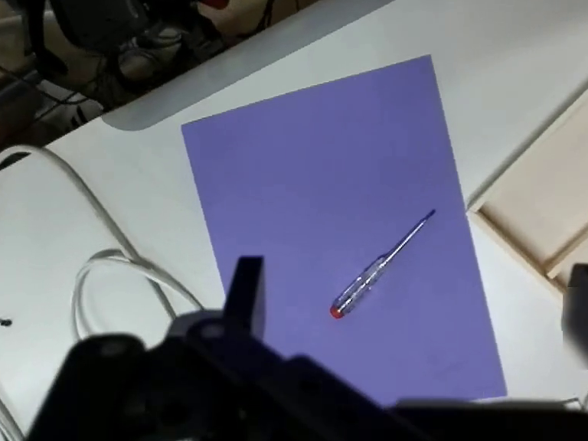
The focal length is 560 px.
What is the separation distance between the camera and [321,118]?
1.759 feet

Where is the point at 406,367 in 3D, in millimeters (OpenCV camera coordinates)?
(111, 145, 550)

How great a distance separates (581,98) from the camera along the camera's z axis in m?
0.46

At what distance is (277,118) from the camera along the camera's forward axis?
54.9 centimetres

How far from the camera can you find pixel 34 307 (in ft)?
2.23

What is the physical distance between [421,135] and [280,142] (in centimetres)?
13.6

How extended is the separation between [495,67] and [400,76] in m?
0.08

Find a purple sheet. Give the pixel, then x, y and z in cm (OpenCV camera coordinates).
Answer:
[311, 207], at (1.7, -1.3, 55.4)

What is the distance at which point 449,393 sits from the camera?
54.1 cm

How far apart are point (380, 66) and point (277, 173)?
14.2cm

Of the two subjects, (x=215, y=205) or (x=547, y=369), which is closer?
(x=547, y=369)

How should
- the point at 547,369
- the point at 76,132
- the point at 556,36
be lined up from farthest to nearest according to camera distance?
the point at 76,132
the point at 547,369
the point at 556,36

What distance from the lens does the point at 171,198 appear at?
1.967 feet

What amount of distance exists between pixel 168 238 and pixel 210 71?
0.595 feet

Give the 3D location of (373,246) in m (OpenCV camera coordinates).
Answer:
(0.077, 0.025, 0.542)

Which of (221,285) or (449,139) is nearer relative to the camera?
(449,139)

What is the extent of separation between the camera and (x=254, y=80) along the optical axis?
0.55m

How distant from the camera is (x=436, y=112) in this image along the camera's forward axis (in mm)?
503

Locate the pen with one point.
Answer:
(370, 274)
